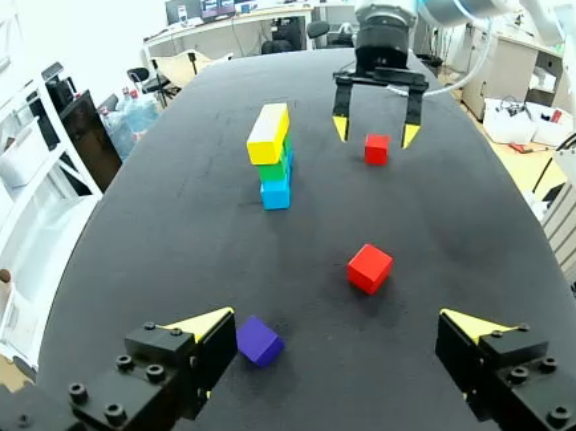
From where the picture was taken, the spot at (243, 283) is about 11in away.
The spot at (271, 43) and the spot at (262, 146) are 92in apart.
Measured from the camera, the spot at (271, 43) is 84in away.
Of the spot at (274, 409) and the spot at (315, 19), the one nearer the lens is the spot at (274, 409).
